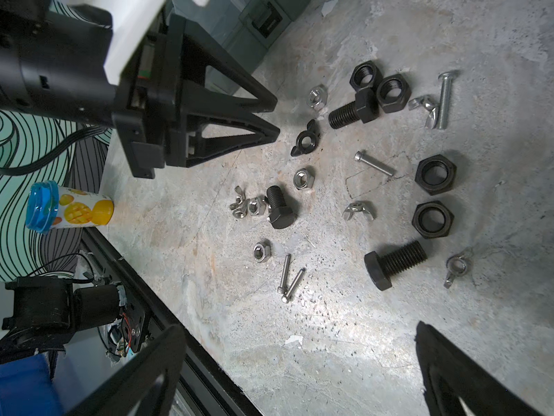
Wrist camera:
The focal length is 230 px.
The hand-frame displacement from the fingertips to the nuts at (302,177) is 0.8 cm to the right, 0.5 cm up and 16.4 cm forward.
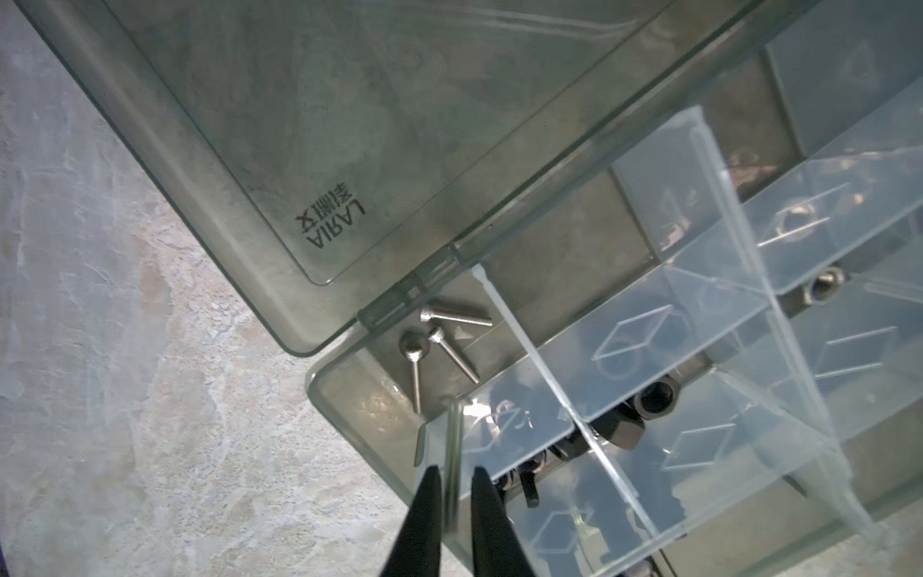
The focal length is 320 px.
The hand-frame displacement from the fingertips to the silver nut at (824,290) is 17.7 cm to the right, 1.8 cm up and 7.7 cm forward.
